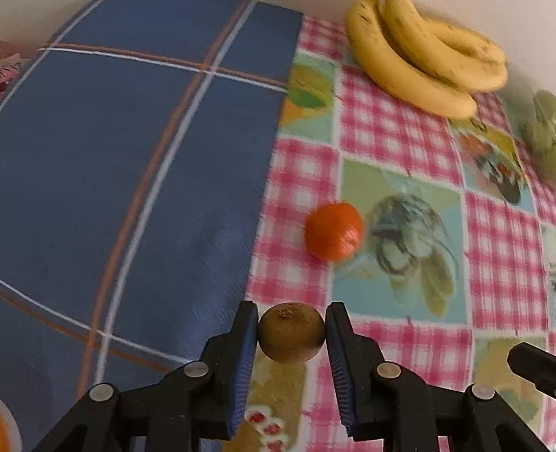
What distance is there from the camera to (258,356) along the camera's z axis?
169mm

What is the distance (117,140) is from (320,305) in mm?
184

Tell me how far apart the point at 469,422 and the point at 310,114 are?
236mm

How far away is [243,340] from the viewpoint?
9.2 cm

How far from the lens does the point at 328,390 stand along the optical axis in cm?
16.8

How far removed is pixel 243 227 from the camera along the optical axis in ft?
0.652

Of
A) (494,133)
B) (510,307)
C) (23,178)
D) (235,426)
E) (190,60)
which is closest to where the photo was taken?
(235,426)

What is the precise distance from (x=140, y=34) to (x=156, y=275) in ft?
0.816

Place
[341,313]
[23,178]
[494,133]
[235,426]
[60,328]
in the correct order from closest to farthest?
[235,426] < [341,313] < [60,328] < [23,178] < [494,133]

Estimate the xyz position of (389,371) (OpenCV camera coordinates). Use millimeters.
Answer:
(29, 39, 74)

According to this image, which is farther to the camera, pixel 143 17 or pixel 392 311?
pixel 143 17

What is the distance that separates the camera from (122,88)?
0.741ft

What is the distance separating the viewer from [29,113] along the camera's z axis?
0.200m

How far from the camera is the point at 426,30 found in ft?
0.763

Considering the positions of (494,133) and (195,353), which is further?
(494,133)

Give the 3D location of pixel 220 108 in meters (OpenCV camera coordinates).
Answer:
(-0.045, -0.092, 0.233)

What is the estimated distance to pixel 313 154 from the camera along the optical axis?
9.03 inches

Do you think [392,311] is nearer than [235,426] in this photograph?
No

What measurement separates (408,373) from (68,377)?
0.180 meters

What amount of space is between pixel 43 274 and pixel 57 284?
0.044ft

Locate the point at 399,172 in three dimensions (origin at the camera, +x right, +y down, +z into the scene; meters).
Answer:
(0.098, -0.043, 0.239)

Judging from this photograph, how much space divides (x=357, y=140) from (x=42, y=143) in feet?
0.842

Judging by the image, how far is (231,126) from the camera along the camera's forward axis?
228 mm
